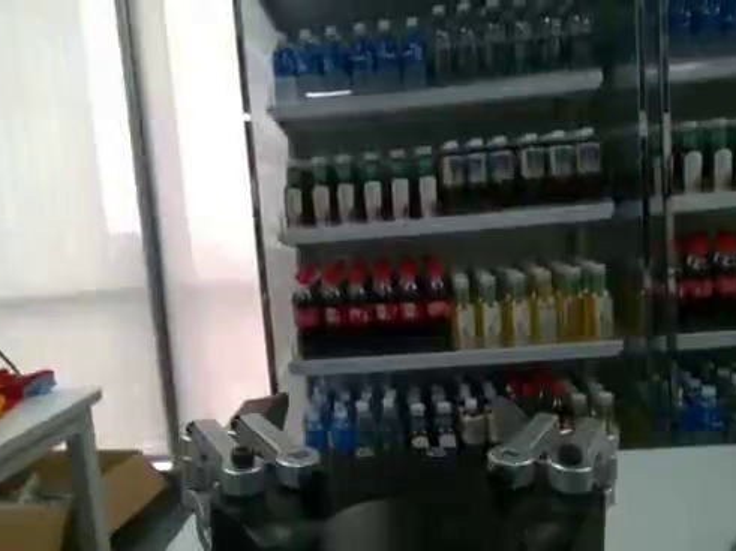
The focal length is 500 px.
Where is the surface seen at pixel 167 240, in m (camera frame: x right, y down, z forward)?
(-0.811, -0.142, 1.973)

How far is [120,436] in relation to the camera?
6.768ft

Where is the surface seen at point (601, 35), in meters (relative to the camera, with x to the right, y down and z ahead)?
(0.606, -0.623, 1.285)

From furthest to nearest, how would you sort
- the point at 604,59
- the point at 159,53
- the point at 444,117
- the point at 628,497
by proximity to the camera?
the point at 159,53 → the point at 444,117 → the point at 604,59 → the point at 628,497

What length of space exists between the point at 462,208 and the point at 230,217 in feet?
3.292

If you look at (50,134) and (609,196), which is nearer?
(609,196)

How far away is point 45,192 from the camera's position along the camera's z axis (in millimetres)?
1972

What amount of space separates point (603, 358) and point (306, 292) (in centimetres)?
86.3

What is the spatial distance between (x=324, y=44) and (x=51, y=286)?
5.007 ft

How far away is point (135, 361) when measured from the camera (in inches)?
79.80

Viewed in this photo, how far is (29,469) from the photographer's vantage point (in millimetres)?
1914

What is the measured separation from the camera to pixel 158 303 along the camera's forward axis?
6.476ft

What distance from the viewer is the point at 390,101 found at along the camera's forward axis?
1344 millimetres

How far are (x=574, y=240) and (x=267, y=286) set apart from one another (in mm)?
1019

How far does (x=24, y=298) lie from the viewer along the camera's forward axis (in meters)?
2.017

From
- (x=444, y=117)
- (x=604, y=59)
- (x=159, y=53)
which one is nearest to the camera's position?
(x=604, y=59)

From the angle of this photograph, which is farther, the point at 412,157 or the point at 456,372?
the point at 456,372

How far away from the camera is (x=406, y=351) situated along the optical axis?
1327 millimetres

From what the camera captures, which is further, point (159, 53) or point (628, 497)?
point (159, 53)

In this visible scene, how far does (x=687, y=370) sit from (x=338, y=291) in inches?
41.89

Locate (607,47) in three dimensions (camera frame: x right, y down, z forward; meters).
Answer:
(0.612, -0.583, 1.266)

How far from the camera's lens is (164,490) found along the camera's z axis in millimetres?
1990

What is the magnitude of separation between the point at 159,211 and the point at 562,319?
154.5 centimetres
